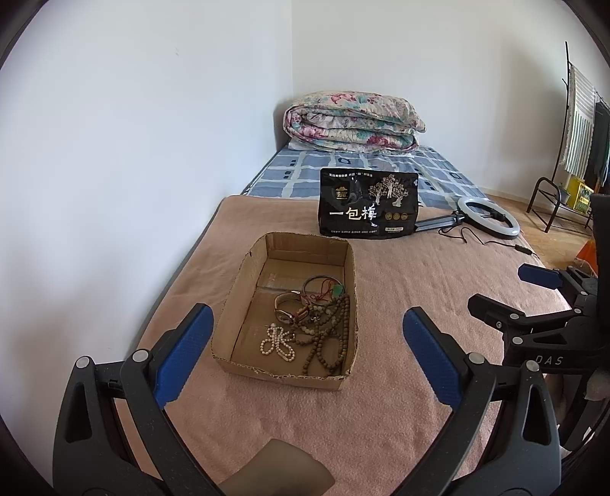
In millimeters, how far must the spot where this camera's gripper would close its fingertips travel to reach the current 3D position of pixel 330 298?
265

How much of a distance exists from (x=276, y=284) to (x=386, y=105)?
1.034 m

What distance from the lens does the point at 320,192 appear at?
0.494m

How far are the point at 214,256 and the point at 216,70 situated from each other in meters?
0.495

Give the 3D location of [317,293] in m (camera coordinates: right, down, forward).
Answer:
(0.019, 0.090, 0.391)

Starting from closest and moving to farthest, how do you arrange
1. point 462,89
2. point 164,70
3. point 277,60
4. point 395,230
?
point 164,70, point 395,230, point 277,60, point 462,89

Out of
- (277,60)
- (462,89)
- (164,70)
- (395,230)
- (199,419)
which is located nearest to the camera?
(199,419)

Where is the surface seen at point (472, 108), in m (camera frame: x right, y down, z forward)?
(1.256, -0.993, 1.233)

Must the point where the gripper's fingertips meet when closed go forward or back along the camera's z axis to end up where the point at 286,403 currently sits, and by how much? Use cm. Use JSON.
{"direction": "forward", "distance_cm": 11.7}

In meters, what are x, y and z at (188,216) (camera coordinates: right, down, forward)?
(-0.267, -0.054, 0.485)

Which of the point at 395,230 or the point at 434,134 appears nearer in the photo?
the point at 395,230

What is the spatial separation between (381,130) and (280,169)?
580 millimetres

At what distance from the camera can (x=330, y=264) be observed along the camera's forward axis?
0.452m

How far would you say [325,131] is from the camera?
109.3 cm

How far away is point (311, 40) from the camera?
3.800ft

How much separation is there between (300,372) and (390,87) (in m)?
1.695

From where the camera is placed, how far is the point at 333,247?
43.0cm

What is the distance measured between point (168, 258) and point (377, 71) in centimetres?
162.8

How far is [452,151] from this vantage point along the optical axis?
4.802 ft

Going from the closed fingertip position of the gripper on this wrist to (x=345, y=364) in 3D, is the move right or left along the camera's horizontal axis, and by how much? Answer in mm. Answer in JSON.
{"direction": "right", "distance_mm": 51}

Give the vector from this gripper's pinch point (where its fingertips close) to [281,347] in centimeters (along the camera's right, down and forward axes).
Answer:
(-3.4, 11.6, 17.7)

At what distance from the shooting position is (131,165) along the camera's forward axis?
11.67 inches

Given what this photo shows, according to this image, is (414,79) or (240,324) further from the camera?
(414,79)

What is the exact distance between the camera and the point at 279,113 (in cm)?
114.2

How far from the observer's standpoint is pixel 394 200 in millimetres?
509

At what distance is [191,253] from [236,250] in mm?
119
